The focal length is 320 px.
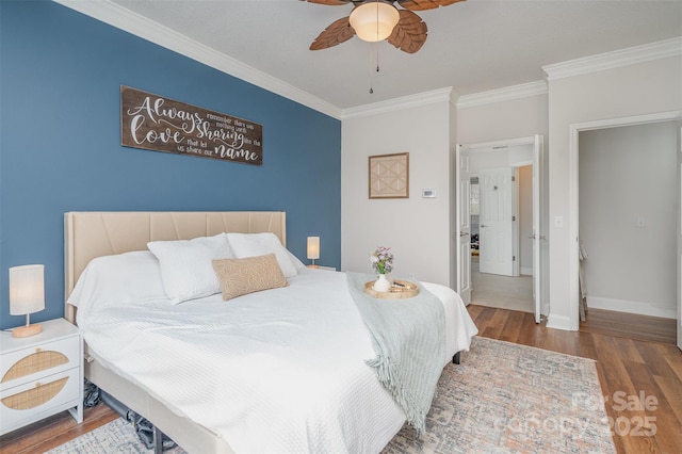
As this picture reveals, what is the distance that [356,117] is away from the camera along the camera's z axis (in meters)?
4.90

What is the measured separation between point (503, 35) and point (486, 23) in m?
0.30

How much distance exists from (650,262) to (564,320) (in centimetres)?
148

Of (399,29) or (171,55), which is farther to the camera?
(171,55)

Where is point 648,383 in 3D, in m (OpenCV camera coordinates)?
(2.23, 1.13, 2.35)

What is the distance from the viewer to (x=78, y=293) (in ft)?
7.07

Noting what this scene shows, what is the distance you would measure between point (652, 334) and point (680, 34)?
2825 millimetres

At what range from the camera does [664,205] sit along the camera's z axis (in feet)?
12.5

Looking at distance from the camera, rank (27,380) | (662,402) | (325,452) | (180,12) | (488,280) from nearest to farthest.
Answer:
(325,452) → (27,380) → (662,402) → (180,12) → (488,280)

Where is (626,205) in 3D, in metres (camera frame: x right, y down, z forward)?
(3.54, -0.27, 4.03)

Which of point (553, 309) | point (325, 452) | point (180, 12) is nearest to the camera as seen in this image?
point (325, 452)

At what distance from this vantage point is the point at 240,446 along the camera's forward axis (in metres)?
1.18

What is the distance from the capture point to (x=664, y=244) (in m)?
3.82

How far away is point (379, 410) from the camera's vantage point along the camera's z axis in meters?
1.36

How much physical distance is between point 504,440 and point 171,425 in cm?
173

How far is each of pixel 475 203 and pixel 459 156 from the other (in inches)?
119

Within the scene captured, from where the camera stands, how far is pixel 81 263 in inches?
87.7

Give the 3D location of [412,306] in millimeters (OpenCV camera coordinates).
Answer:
(462, 510, 2086)

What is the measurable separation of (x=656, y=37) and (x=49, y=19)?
4850mm

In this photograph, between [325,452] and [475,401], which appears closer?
[325,452]

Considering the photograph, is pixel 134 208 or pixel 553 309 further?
pixel 553 309

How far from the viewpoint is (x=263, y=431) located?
1.12m

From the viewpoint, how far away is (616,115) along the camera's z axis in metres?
3.25
